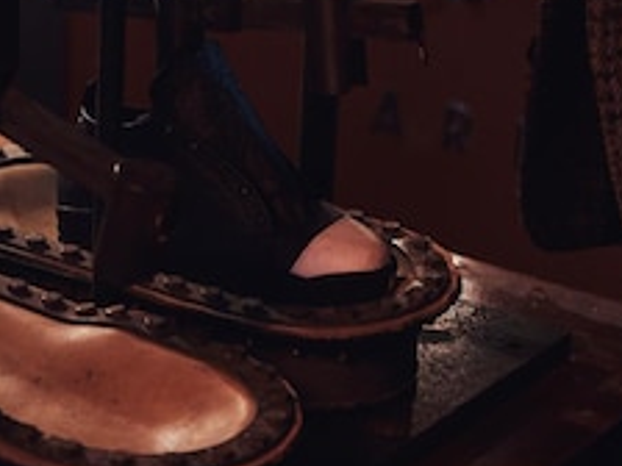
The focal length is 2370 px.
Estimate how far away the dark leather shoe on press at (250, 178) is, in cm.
150.0
